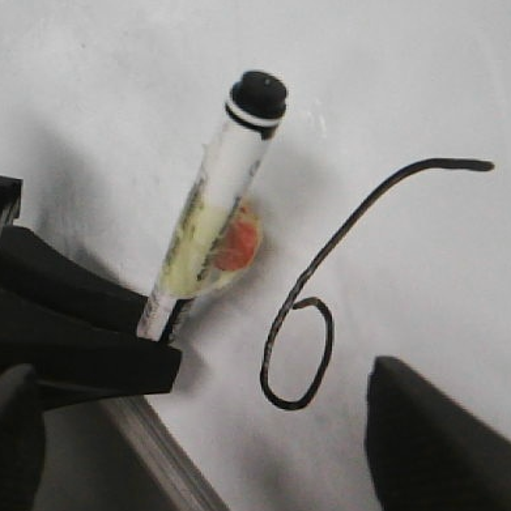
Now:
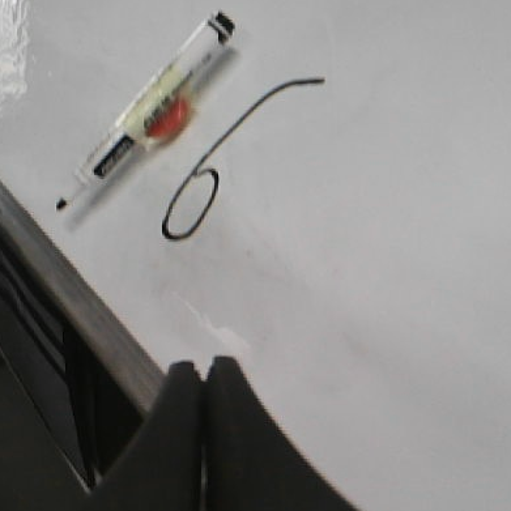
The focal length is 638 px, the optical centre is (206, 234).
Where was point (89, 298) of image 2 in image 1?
[186, 474]
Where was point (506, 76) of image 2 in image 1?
out of view
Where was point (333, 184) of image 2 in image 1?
out of view
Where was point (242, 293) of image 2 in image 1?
hidden
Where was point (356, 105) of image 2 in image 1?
out of view
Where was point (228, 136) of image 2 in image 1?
[333, 248]
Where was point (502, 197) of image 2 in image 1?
out of view
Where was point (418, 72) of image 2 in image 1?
out of view
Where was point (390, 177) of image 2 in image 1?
out of view
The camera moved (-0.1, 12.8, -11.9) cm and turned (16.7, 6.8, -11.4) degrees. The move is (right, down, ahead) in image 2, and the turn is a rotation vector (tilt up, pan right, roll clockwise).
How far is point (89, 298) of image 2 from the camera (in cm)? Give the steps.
Same point in image 1: (186, 474)
Lens distortion: small
Without the rotation = (186, 474) rotated by (-16.7, -6.8, 11.4) degrees = (22, 706)
Parallax in y = 706 − 298 = 408 px
Pixels from centre = 706 − 234 = 472 px
Depth = (focal length × move down − pixels from centre × move ahead) ÷ parallax = (638 × 12.8 − 472 × (-11.9)) ÷ 408 = (8166.4 − (-5616.8)) ÷ 408 = 13783.2 ÷ 408 = 33.8 cm
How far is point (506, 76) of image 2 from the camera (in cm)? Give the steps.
Same point in image 1: out of view, so can't triangulate
Depth ≈ 27.0 cm
